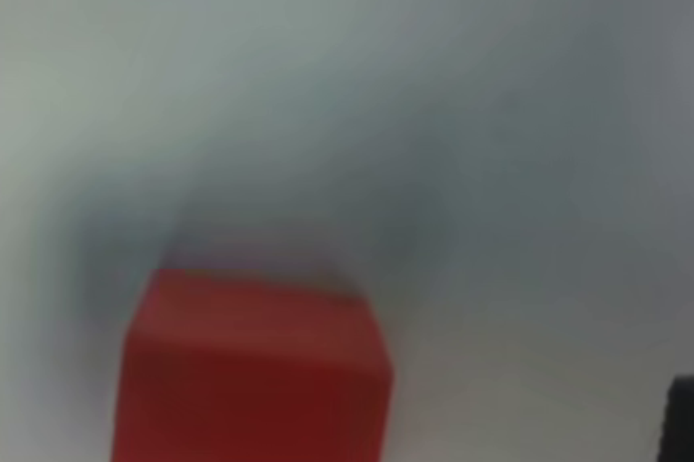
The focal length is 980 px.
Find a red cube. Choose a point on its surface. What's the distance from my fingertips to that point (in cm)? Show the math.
Where the fingertips would meet: at (234, 437), depth ~ 12.0 cm
Red cube: at (247, 425), depth ~ 14.5 cm
Forward = object depth - fingertip depth = 14.5 - 12.0 = 2.5 cm
Right of the fingertips ~ 0.2 cm
Down from the fingertips ~ 0.5 cm
Straight-line distance = sqrt(forward**2 + right**2 + down**2) = sqrt(2.5**2 + 0.2**2 + 0.5**2) = 2.6 cm
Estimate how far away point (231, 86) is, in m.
0.180
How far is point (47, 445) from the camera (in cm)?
18.9
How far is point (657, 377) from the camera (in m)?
0.183
